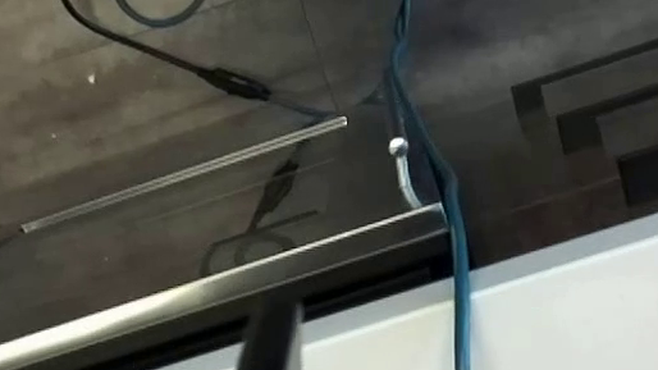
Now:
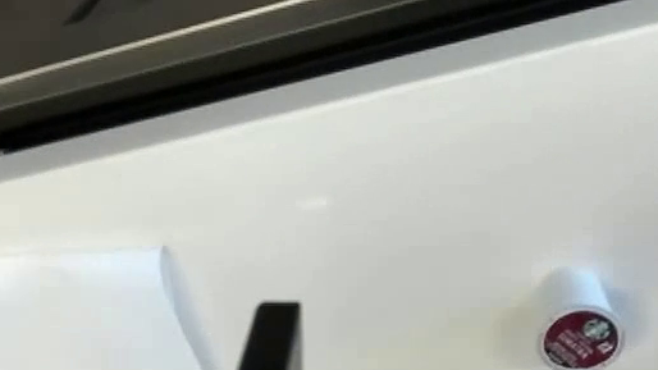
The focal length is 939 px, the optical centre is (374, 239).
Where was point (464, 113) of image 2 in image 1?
out of view
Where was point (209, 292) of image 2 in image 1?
out of view
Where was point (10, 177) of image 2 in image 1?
out of view
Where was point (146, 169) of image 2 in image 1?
out of view
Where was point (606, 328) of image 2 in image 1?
out of view
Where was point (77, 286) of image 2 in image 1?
out of view
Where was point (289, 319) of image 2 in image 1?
on the gripper
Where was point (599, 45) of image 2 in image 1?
out of view
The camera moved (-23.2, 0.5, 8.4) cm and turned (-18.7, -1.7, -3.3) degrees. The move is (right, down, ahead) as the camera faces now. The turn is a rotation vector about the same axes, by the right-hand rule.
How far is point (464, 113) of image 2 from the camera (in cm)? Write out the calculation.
Match in image 1: out of view, so can't triangulate
Estimated depth ≈ 48.5 cm
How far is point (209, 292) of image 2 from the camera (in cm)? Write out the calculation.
Match in image 1: out of view, so can't triangulate
Estimated depth ≈ 55.6 cm
